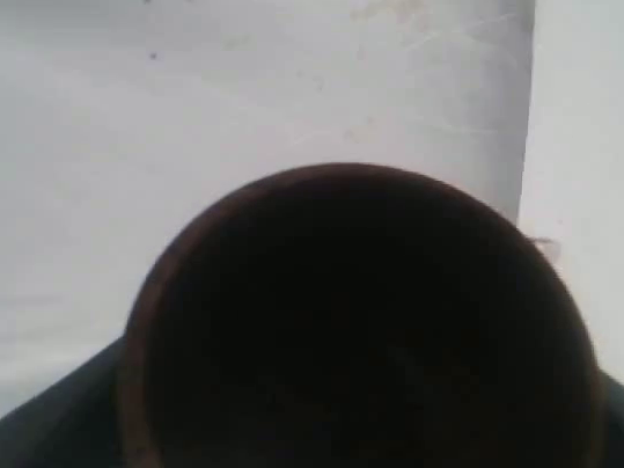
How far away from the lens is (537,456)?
4.14 inches

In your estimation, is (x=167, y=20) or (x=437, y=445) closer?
(x=437, y=445)

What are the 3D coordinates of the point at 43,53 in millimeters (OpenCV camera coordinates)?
(-247, -166, 532)

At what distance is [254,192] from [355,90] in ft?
1.806

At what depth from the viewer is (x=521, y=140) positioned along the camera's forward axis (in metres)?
0.681

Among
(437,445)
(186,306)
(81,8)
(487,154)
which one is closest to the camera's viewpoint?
(186,306)

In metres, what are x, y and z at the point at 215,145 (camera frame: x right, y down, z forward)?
(-0.100, -0.092, 0.592)

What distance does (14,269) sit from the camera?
1.828 ft

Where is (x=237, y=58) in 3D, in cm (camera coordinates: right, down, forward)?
(-7.6, -17.9, 57.9)

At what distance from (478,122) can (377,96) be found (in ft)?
0.424

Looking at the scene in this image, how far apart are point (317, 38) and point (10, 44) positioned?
0.289 metres

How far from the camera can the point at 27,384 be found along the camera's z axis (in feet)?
1.915

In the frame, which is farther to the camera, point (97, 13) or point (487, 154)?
point (487, 154)

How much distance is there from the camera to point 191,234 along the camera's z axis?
90mm

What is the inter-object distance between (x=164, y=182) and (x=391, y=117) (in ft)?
0.849

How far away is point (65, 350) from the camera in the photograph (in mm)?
590

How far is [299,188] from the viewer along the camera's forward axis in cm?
9.6

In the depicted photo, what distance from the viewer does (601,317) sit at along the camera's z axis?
0.596 meters

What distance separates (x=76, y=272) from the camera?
0.576 metres

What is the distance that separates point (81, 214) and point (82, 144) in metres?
0.068

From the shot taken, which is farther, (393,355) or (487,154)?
(487,154)

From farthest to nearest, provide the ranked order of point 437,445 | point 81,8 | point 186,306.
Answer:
1. point 81,8
2. point 437,445
3. point 186,306

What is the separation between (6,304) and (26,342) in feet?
0.140
